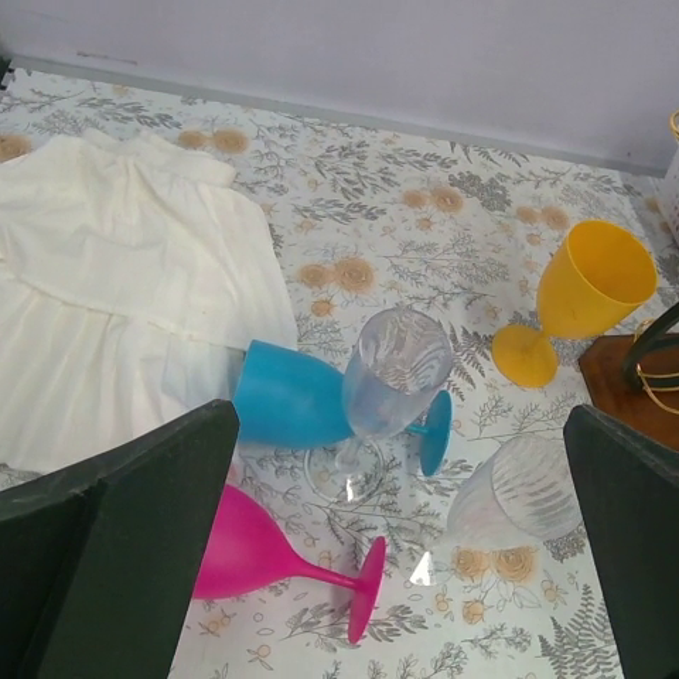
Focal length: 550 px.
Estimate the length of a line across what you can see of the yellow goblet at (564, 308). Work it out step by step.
Physical span ≈ 18.2 cm
Endpoints: (502, 371), (636, 237)
Span in the image = √((636 - 502)² + (371 - 237)²) = 190 px
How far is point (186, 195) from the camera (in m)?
0.492
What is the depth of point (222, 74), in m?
0.654
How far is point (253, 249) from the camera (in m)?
0.512
